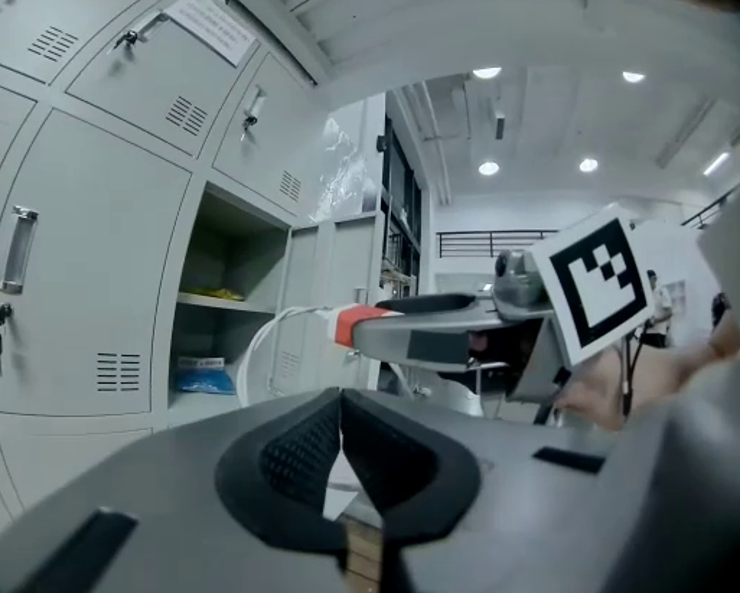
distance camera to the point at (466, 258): 5.858 metres
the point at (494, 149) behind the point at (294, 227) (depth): 3.746 metres
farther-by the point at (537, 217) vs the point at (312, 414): 5.012 metres
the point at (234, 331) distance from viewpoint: 0.648 metres
